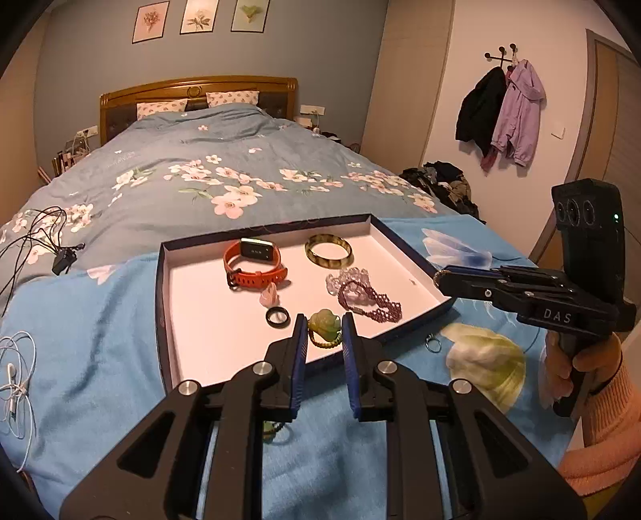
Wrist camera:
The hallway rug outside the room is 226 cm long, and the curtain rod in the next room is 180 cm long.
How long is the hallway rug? 226 cm
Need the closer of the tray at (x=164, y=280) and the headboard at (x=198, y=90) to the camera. The tray is in front.
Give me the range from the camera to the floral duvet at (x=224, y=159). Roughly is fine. The camera is 0.81 m from the floral duvet at (x=224, y=159).
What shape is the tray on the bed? Rectangular
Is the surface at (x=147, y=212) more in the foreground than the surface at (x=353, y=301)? No
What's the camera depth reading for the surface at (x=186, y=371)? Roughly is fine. Estimated at 0.16 m.
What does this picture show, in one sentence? A bedroom where a tray holding bracelets, a watch and a ring sits on a bed with flowered bedding, with black gripper jaws in front and another gripper held by a hand on the right.
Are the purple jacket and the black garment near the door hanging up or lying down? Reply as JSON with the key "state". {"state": "hanging up"}
